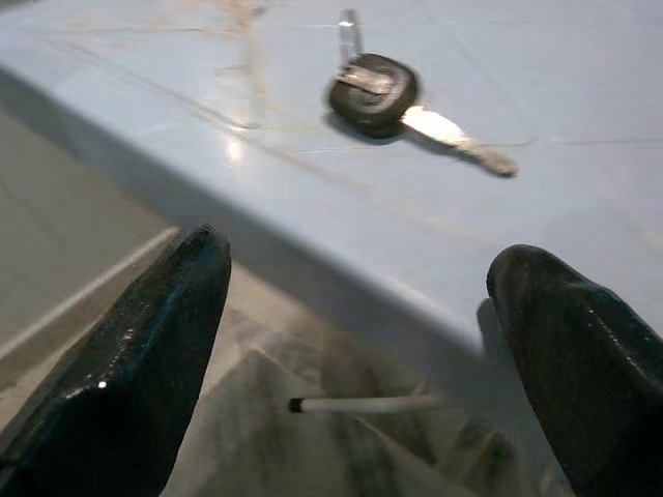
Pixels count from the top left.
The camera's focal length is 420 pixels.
viewer distance to the black-headed key at (399, 103): 16 centimeters
viewer distance to pixel (275, 418): 83 centimeters
viewer distance to pixel (151, 24): 24 centimeters
viewer distance to pixel (456, 465): 79 centimeters
viewer distance to pixel (421, 100): 18 centimeters
viewer distance to pixel (529, 326): 8 centimeters
pixel (513, 289) distance from viewpoint: 9 centimeters
viewer distance to pixel (557, 154): 16 centimeters
